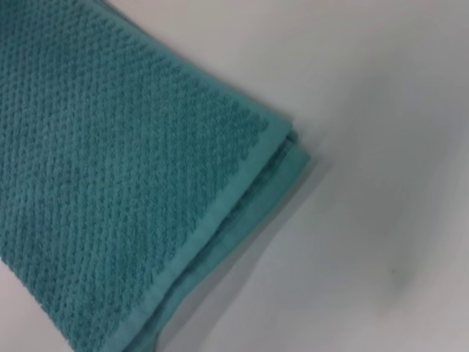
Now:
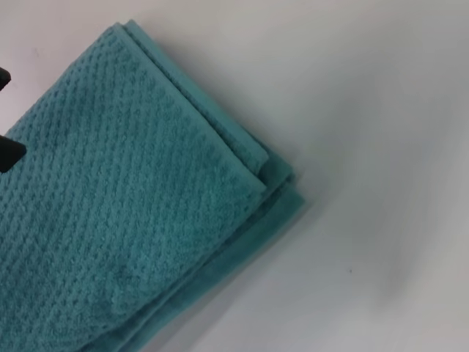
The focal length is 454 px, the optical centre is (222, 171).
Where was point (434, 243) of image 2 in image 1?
out of view
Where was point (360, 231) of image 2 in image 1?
[406, 232]
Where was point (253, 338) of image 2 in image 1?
[290, 338]
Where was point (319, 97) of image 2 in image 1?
[366, 91]
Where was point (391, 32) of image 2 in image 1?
[445, 25]
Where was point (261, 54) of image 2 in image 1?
[306, 46]
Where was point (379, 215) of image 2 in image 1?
[426, 217]
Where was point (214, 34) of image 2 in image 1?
[257, 24]
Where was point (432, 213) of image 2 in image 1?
out of view
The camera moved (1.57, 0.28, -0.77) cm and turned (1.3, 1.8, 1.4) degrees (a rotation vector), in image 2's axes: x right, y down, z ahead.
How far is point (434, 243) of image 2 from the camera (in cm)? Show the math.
Match in image 1: out of view, so can't triangulate
Depth by eye ≈ 27.1 cm
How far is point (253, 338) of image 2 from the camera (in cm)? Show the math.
Match in image 1: (290, 338)
Lens distortion: small
With the camera's turn undone = (290, 338) rotated by (-1.3, -1.8, -1.4) degrees = (280, 347)
Disparity in x = 280 − 253 = 27 px
Pixels from centre = 280 − 222 = 58 px
Depth = (focal length × move right − pixels from centre × move ahead) ÷ disparity = (454 × 1.57 − 58 × (-0.77)) ÷ 27 = (712.78 − (-44.66)) ÷ 27 = 757.44 ÷ 27 = 28.1 cm
